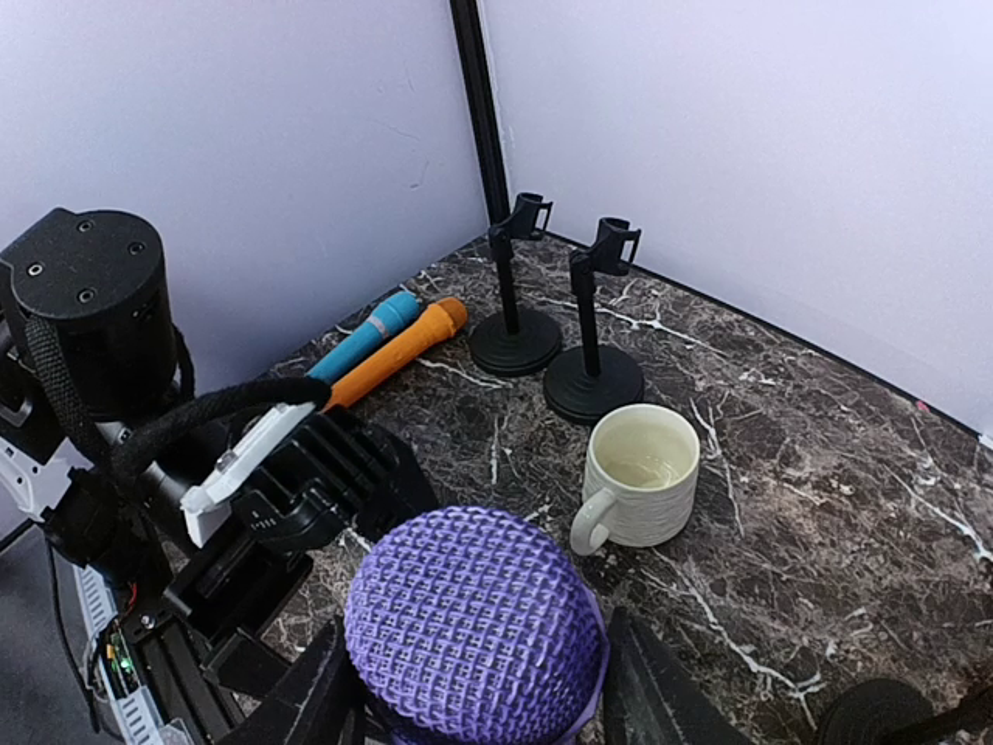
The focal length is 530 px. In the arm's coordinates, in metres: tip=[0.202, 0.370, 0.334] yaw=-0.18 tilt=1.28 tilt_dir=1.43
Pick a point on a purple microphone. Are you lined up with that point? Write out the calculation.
Purple microphone: at (477, 640)
Spot straight below the gripper: (484, 644)
Gap right in the picture ~ 0.002 m
Gap up in the picture ~ -0.008 m
Picture right, in the arm's axes = (cos(yaw), sin(yaw)) = (cos(-0.18), sin(-0.18)) = (0.984, -0.179)
Picture up, in the arm's axes = (-sin(yaw), cos(yaw)) = (0.179, 0.984)
Move = gap right * picture right + gap up * picture up = 0.002 * (0.984, -0.179) + (-0.008) * (0.179, 0.984) = (0.001, -0.008) m
Target = tip + move = (0.202, 0.370) + (0.001, -0.008) = (0.203, 0.362) m
Length of the move = sqrt(0.001**2 + (-0.008)**2) = 0.008 m
Lined up (within 0.02 m)? 0.008 < 0.02, so yes
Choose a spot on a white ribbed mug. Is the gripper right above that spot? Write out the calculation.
White ribbed mug: at (643, 457)
Spot straight below the gripper: (484, 644)
Gap right in the picture ~ 0.103 m
Gap up in the picture ~ 0.255 m
Picture right, in the arm's axes = (cos(yaw), sin(yaw)) = (cos(-0.18), sin(-0.18)) = (0.984, -0.179)
Picture up, in the arm's axes = (-sin(yaw), cos(yaw)) = (0.179, 0.984)
Move = gap right * picture right + gap up * picture up = 0.103 * (0.984, -0.179) + 0.255 * (0.179, 0.984) = (0.147, 0.232) m
Target = tip + move = (0.202, 0.370) + (0.147, 0.232) = (0.349, 0.602) m
Length of the move = sqrt(0.147**2 + 0.232**2) = 0.275 m
Lined up (within 0.02 m)? 0.275 >= 0.02, so no
